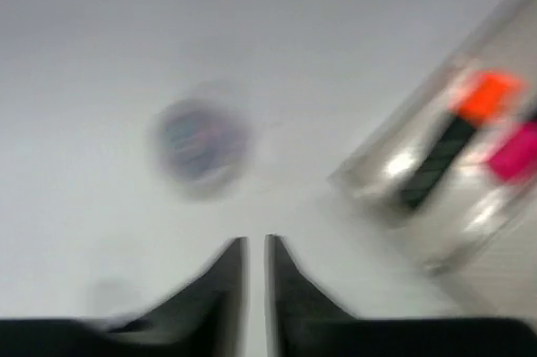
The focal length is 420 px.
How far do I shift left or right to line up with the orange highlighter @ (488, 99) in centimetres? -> 14.5 cm right.
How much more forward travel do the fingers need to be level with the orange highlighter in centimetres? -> 13.4 cm.
